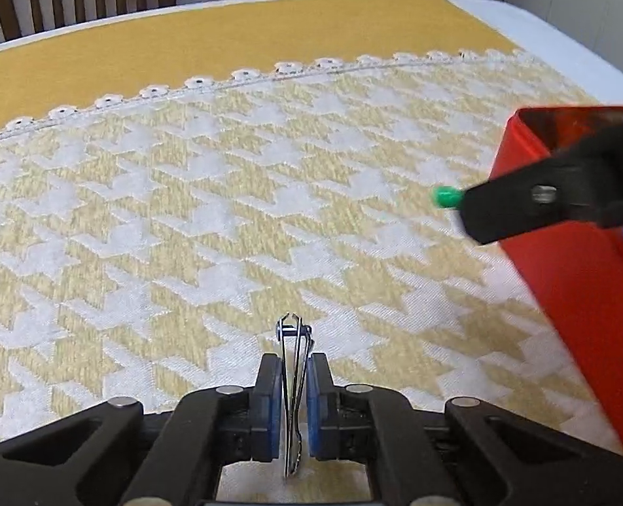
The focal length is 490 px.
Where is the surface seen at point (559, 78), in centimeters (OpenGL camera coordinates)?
(23.6, 16.4, -40.2)

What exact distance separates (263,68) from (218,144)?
0.107m

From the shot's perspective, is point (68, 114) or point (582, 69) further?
point (582, 69)

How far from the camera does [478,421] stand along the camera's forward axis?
0.089 meters

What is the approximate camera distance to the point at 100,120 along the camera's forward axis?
30.8 cm

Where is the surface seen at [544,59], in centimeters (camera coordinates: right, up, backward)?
(24.1, 19.8, -43.6)

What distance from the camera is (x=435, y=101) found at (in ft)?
1.137

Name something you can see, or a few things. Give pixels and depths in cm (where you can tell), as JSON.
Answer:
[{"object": "red box", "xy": [618, 310], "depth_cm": 16.9}, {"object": "yellow-and-white houndstooth tablecloth", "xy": [101, 258], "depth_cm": 22.6}, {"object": "thin metal nail clipper", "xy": [294, 389]}]

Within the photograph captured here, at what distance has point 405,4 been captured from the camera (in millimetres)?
491

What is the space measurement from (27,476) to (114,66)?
37.6 cm

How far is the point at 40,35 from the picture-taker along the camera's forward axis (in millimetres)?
420

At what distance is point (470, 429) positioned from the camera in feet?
0.281

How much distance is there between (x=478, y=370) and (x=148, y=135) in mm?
238

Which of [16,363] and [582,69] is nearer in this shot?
[16,363]

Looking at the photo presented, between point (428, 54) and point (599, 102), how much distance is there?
16.8 cm

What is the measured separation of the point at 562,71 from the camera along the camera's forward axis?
425mm

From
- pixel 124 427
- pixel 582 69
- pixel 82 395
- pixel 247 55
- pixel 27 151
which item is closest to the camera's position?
pixel 124 427

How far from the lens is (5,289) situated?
20.9 centimetres
